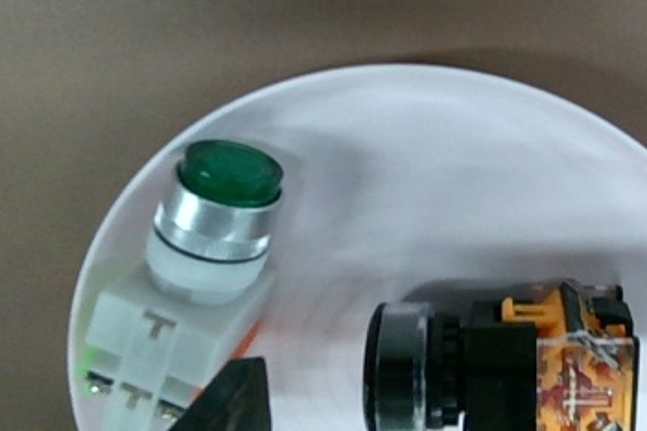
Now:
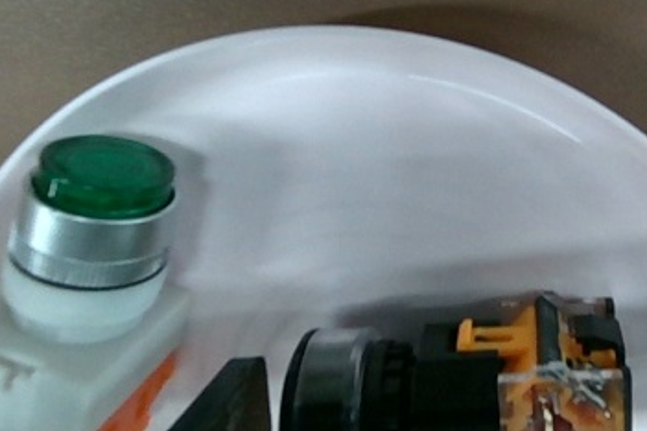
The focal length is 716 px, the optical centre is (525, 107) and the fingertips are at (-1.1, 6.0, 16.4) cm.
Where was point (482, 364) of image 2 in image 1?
[521, 332]
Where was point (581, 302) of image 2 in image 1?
[596, 289]
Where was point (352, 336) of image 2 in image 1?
[417, 308]
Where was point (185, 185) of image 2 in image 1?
[288, 183]
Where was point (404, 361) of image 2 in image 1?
[458, 329]
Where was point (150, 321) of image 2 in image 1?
[254, 290]
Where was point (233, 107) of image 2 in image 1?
[329, 123]
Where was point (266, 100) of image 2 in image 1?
[355, 118]
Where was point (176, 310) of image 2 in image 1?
[267, 283]
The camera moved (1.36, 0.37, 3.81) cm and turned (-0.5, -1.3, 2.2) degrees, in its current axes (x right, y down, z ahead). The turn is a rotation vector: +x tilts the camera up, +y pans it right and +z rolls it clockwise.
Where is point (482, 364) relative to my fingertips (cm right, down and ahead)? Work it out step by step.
Same point in image 1: (521, 332)
Lens distortion: small
Corrected for the turn = (521, 332) rotated by (0.5, 1.3, -2.2) degrees = (546, 325)
Shift in x = 546 - 482 = 64 px
Pixels from centre = 546 - 525 = 21 px
Depth = (focal length × move right - pixels from centre × move ahead) / shift = (716 × 1.36 - 21 × 3.81) / 64 = (973.76 - 80.01) / 64 = 893.75 / 64 = 14.0 cm
Right of the camera = (x - centre x) × depth / focal length = (482 - 525) × 14.0 / 716 = -0.8 cm
Down from the camera = (y - centre y) × depth / focal length = (364 - 107) × 14.0 / 716 = 5.0 cm
Offset = (right, down, depth) - fingertips = (-0.8, 5.0, 14.0) - (-1.1, 6.0, 16.4) = (0.3, -1.0, -2.4) cm
If I closed now, would that point be between the fingertips? maybe
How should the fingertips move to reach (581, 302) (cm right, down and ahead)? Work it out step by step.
Same point in image 1: (596, 289)
Lens distortion: small
Corrected for the turn = (596, 289) rotated by (0.5, 1.3, -2.2) degrees = (619, 280)
Shift in x = 619 - 581 = 38 px
Pixels from centre = 619 - 525 = 94 px
Depth = (focal length × move right - pixels from centre × move ahead) / shift = (716 × 1.36 - 94 × 3.81) / 38 = (973.76 - 358.14) / 38 = 615.62 / 38 = 16.2 cm
Right of the camera = (x - centre x) × depth / focal length = (581 - 525) × 16.2 / 716 = 1.3 cm
Down from the camera = (y - centre y) × depth / focal length = (302 - 107) × 16.2 / 716 = 4.4 cm
Offset = (right, down, depth) - fingertips = (1.3, 4.4, 16.2) - (-1.1, 6.0, 16.4) = (2.4, -1.6, -0.2) cm
If I closed now, would that point be between the fingertips? maybe
